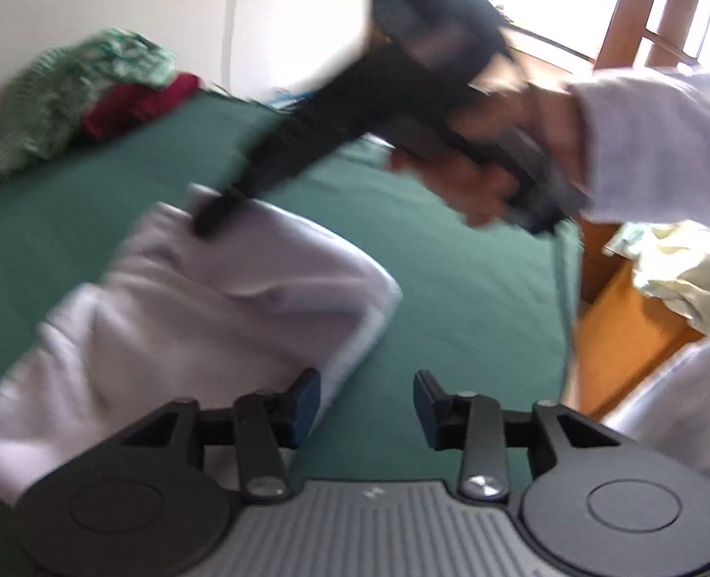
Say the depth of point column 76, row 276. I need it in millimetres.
Its depth is about 231 mm.
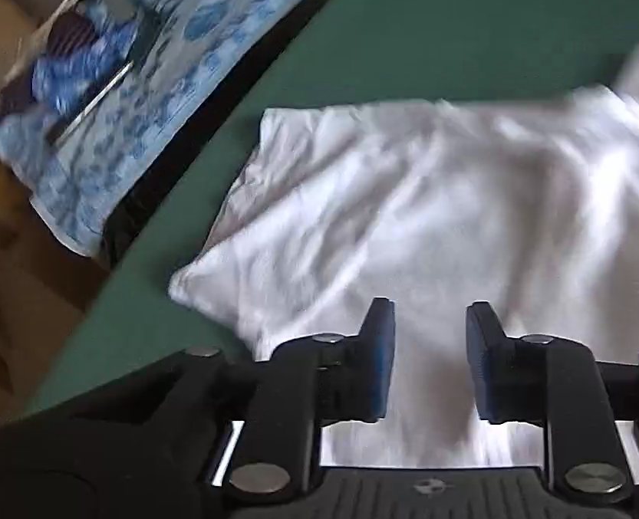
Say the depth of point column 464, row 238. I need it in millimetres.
Its depth is about 297 mm.
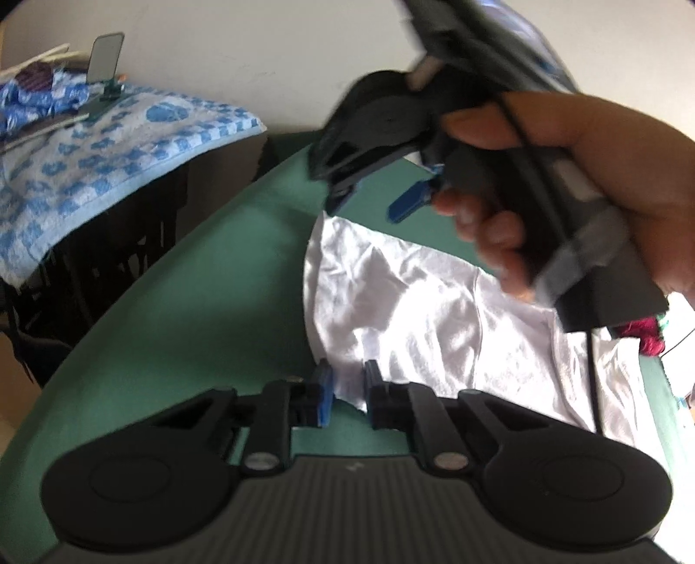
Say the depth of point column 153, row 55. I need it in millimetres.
Its depth is about 442 mm.
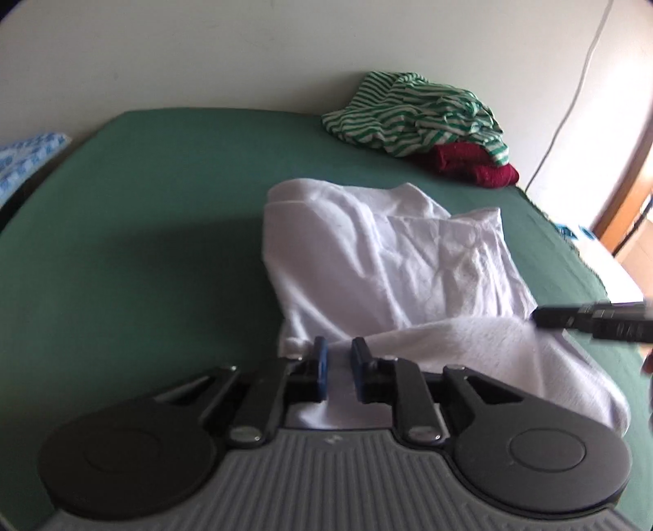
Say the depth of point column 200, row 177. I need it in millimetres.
Its depth is about 291 mm.
